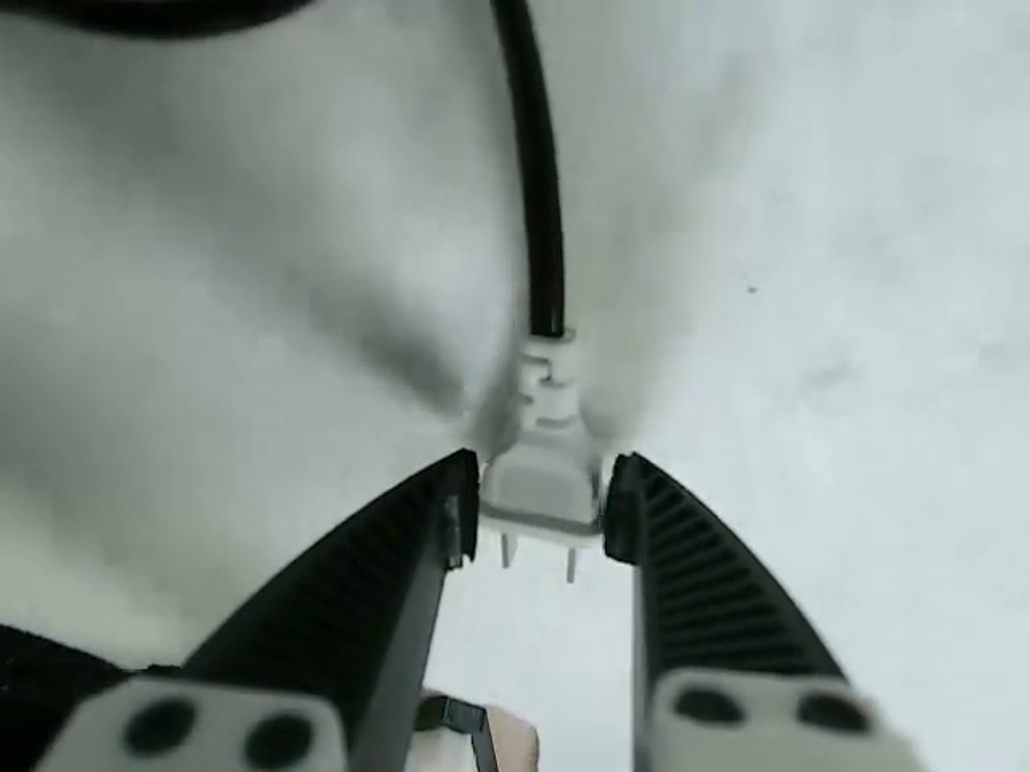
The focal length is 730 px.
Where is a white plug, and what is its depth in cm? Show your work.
Pixel: (541, 483)
Edge pixels: (494, 456), (599, 456)
Size in the image = 599 - 494 = 105 px
Actual size ≈ 1.7 cm
Distance from the camera = focal length × actual size / size in the image = 730 × 1.7 / 105 = 11.8 cm
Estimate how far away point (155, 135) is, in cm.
9.9
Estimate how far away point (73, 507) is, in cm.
16.4
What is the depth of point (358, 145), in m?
0.10
